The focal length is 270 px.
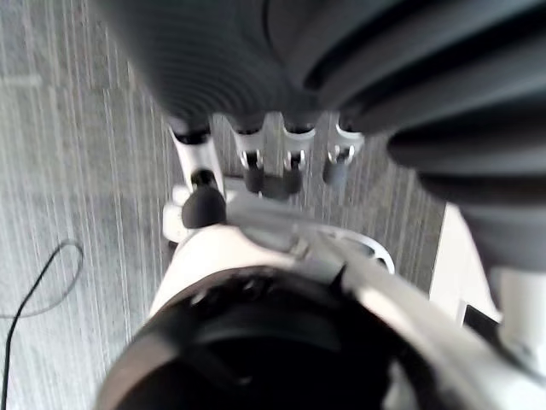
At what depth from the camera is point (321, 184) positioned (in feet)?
1.888

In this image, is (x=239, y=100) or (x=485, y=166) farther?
(x=239, y=100)

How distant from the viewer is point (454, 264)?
0.629 meters

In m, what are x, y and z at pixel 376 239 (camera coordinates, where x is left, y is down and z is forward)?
(-0.229, 0.045, 0.626)

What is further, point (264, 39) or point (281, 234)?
point (281, 234)

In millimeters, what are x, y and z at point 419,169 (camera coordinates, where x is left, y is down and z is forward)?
(-37, -13, 71)

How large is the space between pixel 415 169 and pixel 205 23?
2.47 inches

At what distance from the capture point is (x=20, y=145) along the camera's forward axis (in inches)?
20.47

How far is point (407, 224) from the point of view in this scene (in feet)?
2.021

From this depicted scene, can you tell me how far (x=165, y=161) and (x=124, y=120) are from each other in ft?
0.335

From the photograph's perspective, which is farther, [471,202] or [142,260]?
[142,260]

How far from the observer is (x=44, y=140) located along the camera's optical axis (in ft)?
1.706

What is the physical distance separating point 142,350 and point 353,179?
1.795 feet

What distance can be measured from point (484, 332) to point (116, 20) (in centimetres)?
70.7

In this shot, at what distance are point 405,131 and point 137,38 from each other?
7.0 centimetres

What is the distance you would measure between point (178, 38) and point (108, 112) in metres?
0.560

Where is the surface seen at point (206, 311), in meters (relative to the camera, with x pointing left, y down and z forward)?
(0.024, 0.030, 0.088)

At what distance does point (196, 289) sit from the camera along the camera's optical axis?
10.1cm

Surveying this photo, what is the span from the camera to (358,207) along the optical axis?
23.49 inches

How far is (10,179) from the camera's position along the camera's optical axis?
0.541 m

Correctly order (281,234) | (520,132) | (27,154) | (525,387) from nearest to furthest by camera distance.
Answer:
(520,132) → (525,387) → (281,234) → (27,154)

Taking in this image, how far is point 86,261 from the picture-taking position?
61.2 cm

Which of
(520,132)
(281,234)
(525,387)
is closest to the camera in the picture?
(520,132)
